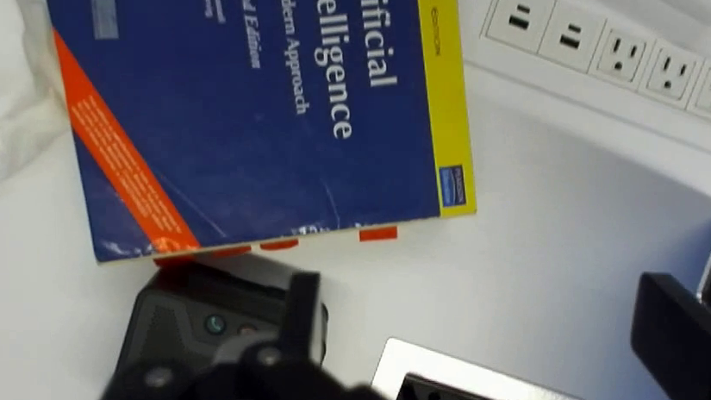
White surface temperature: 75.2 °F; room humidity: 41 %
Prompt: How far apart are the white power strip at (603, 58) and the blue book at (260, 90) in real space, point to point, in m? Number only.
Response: 0.241

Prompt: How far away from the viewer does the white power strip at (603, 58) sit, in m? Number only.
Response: 0.448

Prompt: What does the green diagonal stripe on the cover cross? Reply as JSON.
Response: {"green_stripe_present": false, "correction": "The diagonal stripe is orange, and it crosses the lower left corner of the book's cover."}

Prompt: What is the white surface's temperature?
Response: The white surface's temperature is 75.2 °F.

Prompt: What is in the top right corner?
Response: It is a row of white power outlets and USB ports.

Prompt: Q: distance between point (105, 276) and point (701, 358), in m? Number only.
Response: 0.397

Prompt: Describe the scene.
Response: A worn textbook with a blue, yellow and orange cover lies on a white surface, with a row of white outlets at the upper right. Below it are a dark device and part of a silver-edged object. Dark gripper parts show at the bottom and right edges.

